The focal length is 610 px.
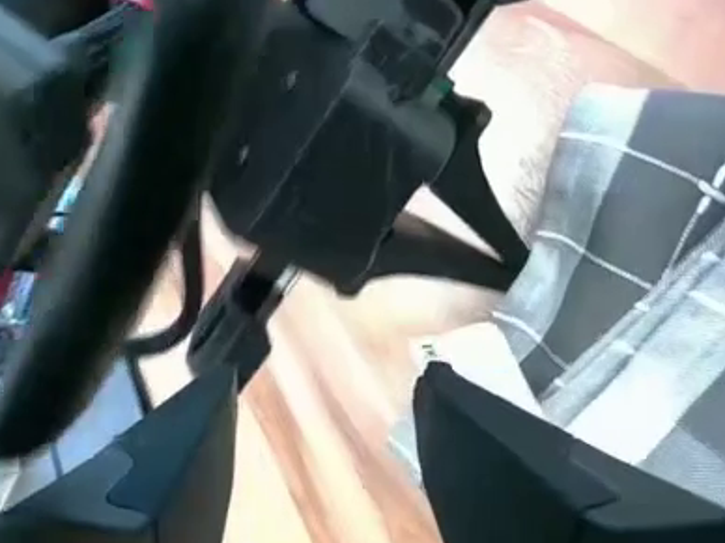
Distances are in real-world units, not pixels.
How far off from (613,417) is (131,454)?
206 millimetres

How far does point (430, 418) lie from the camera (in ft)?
0.314

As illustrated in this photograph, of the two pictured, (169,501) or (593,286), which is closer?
(169,501)

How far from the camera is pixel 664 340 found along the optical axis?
224 mm

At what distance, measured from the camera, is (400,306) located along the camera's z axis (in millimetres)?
311

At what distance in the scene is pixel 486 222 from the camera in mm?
222

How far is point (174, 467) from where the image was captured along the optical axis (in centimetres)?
6.3

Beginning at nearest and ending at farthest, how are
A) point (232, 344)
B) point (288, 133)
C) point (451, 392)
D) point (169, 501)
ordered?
1. point (169, 501)
2. point (451, 392)
3. point (288, 133)
4. point (232, 344)

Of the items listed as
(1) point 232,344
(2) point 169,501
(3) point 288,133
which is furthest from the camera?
(1) point 232,344

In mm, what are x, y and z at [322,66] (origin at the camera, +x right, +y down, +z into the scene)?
(-10, -47, 140)

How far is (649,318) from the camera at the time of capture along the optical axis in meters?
0.226

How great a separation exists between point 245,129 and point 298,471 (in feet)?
0.815

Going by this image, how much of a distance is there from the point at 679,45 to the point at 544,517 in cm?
22.4

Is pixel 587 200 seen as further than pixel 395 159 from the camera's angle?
Yes

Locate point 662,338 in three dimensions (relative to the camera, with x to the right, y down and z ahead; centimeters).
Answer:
(10.2, 2.4, 22.4)

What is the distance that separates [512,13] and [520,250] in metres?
0.123

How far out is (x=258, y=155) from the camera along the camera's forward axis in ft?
0.484

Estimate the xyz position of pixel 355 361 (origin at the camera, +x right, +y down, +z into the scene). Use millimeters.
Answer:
(-5, 48, 327)

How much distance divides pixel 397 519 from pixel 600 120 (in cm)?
19.7

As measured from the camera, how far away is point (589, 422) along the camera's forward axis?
0.776 ft

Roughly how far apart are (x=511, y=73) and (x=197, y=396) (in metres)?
0.244

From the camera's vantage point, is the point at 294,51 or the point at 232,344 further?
the point at 232,344

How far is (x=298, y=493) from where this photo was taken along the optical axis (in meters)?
0.344
